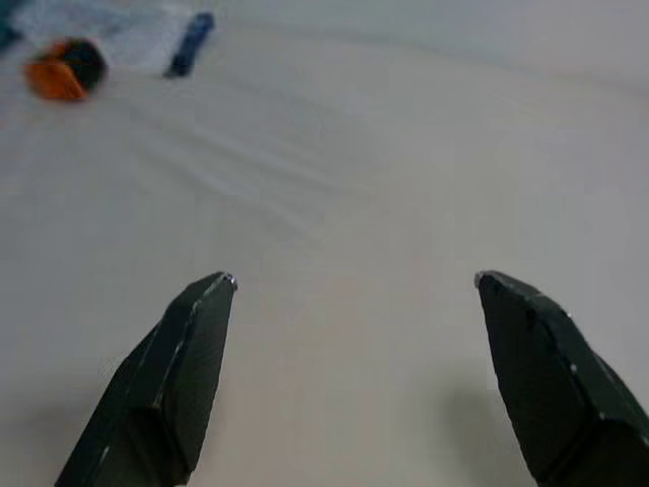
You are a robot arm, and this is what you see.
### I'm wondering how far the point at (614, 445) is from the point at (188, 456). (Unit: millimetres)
71 millimetres.

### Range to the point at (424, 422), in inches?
12.4 inches.

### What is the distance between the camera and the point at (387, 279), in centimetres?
40.4 centimetres.

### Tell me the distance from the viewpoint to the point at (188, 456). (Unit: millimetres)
75 millimetres.

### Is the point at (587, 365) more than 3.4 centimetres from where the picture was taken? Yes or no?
Yes.

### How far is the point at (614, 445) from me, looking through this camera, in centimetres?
6.3 centimetres.

